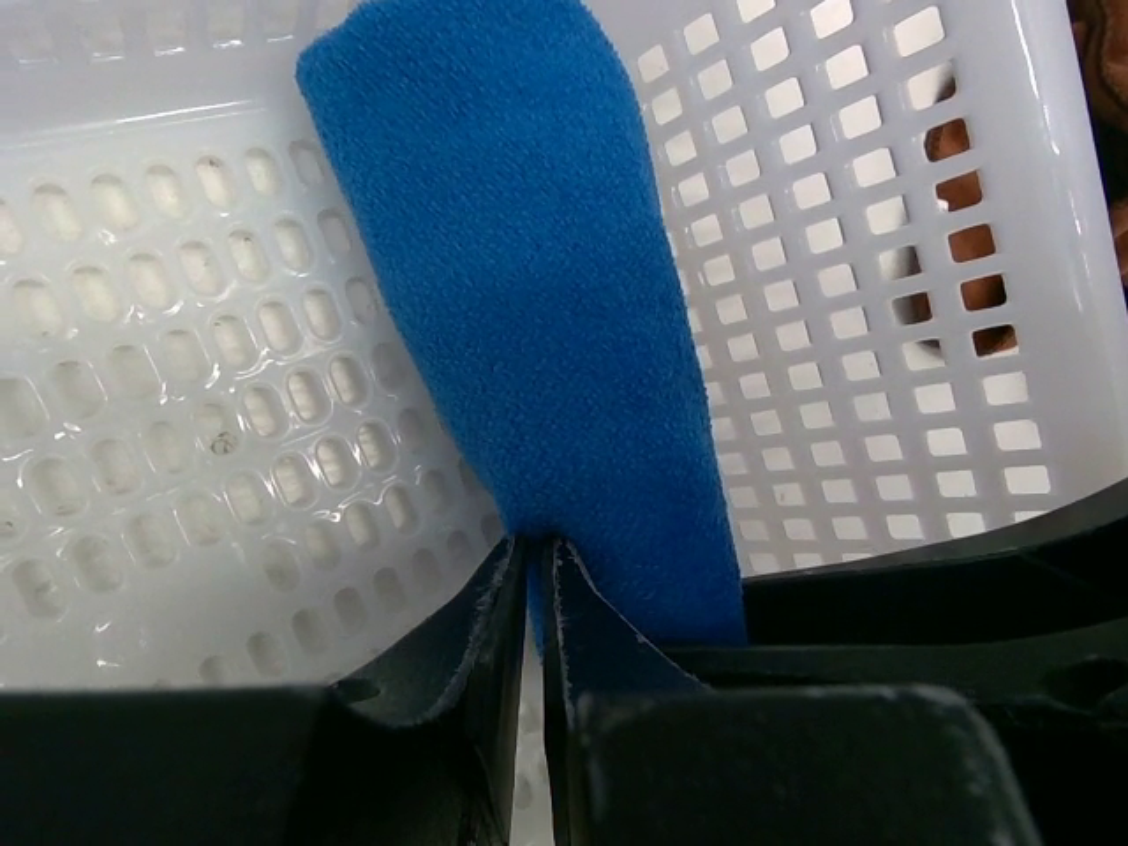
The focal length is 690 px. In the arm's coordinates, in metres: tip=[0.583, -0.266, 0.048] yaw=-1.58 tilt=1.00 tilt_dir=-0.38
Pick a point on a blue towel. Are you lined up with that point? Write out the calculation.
Blue towel: pixel (480, 124)
Where the gripper would land if lowered straight down: (537, 542)
Gap right in the image: about -0.023 m
Gap up in the image: about 0.079 m
Image right, in the arm's axes = (cos(yaw), sin(yaw)) = (cos(-1.58), sin(-1.58)) = (-0.009, -1.000)
Image up, in the arm's axes = (-sin(yaw), cos(yaw)) = (1.000, -0.009)
Move = gap right * image right + gap up * image up = -0.023 * (-0.009, -1.000) + 0.079 * (1.000, -0.009) = (0.079, 0.022) m
Target = tip + move = (0.583, -0.266) + (0.079, 0.022) = (0.662, -0.244) m
Length of the move = sqrt(0.079^2 + 0.022^2) = 0.082 m
Lined up (within 0.02 m)? 0.082 >= 0.02, so no
